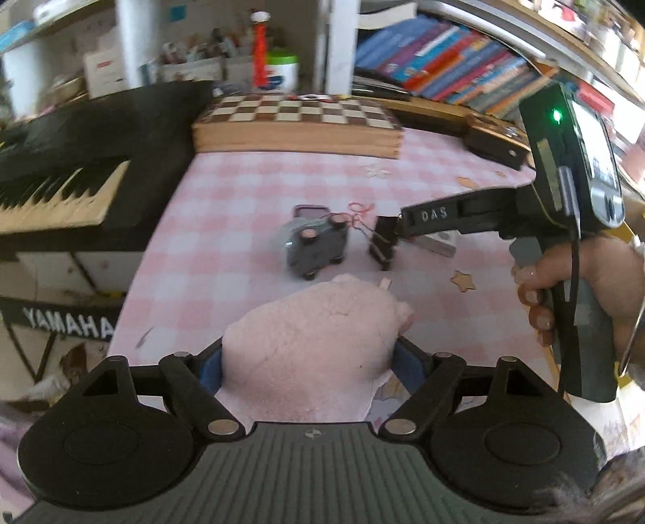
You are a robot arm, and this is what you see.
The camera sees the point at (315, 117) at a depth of 37.1 centimetres.
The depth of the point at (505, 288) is 25.1 centimetres.
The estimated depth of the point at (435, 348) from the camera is 20.8 centimetres.
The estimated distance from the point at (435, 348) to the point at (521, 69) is 67.9 centimetres.
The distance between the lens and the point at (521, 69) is 44.4 centimetres.
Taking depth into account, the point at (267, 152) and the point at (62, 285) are 103.3 centimetres apart.
